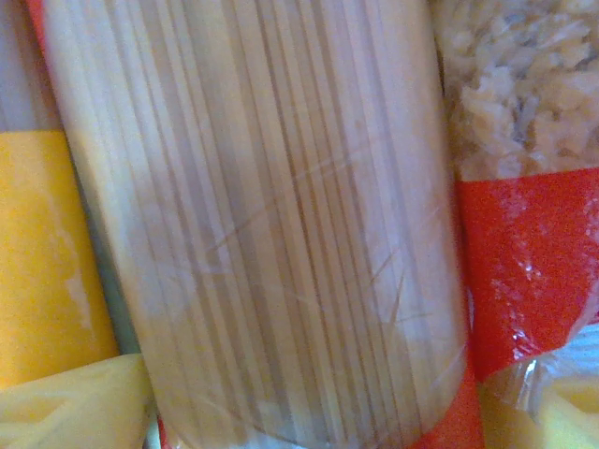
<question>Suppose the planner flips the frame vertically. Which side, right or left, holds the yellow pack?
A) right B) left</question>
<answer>B</answer>
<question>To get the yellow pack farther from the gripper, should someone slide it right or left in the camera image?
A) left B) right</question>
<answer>A</answer>
